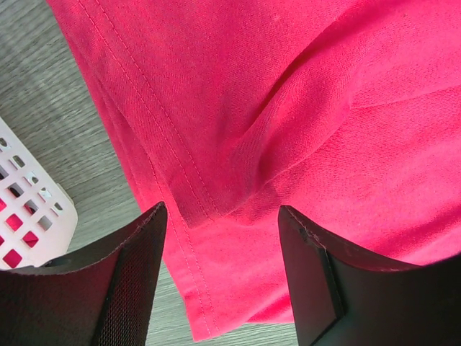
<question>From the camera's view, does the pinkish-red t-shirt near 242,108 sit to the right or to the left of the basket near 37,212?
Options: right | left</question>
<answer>right</answer>
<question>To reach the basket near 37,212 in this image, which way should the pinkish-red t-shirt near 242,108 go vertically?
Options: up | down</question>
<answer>down</answer>
